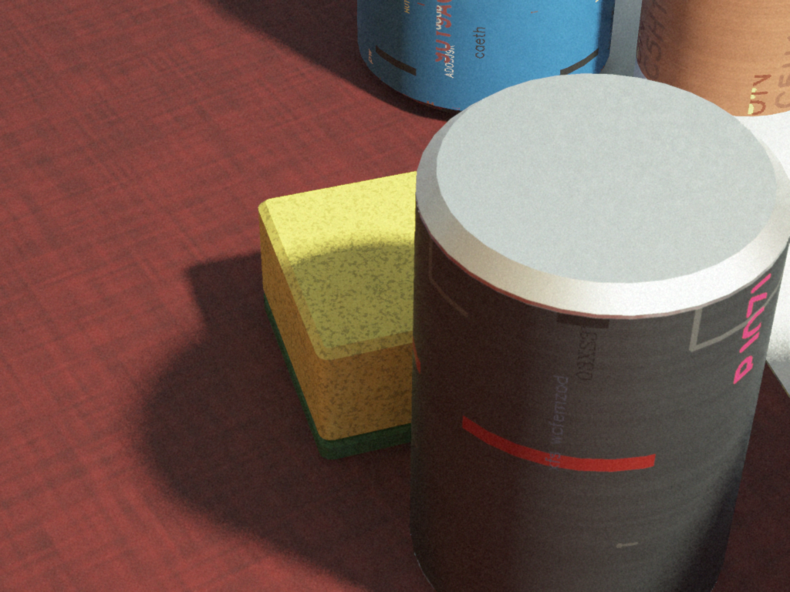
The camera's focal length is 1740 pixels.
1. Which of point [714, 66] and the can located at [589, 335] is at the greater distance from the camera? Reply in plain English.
Point [714, 66] is farther.
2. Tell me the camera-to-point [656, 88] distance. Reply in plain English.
About 35.9 cm.
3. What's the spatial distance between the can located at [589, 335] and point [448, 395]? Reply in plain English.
They're about 4.2 cm apart.
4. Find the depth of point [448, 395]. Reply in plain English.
It's 34.9 cm away.
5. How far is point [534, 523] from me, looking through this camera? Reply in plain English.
The camera is 35.5 cm from point [534, 523].
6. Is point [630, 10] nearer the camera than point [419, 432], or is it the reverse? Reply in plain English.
Should be point [419, 432].
